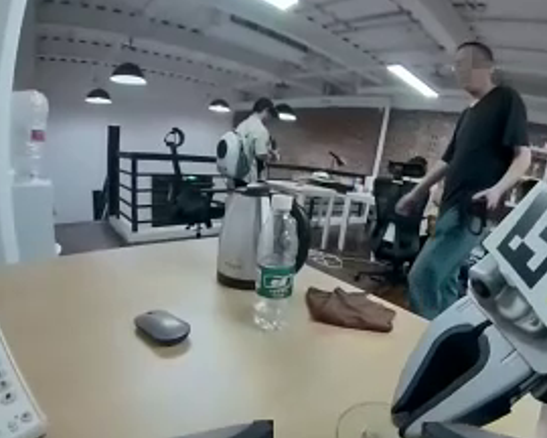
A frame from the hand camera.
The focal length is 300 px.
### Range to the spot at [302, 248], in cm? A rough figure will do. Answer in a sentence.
Seen from the camera, the spot at [302, 248] lies at a depth of 67 cm.

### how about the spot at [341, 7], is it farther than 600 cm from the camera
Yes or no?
no

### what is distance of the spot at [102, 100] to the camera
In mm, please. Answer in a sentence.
The estimated depth of the spot at [102, 100] from the camera is 5270 mm.

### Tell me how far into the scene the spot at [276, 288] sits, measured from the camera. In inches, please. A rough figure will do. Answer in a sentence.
Along the camera's viewing axis, the spot at [276, 288] is 19 in out.

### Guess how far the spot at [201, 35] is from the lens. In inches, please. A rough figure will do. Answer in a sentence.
In camera coordinates, the spot at [201, 35] has a depth of 182 in.

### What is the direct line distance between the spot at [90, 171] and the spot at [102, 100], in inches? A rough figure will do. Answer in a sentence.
The distance of the spot at [90, 171] from the spot at [102, 100] is about 49 in.

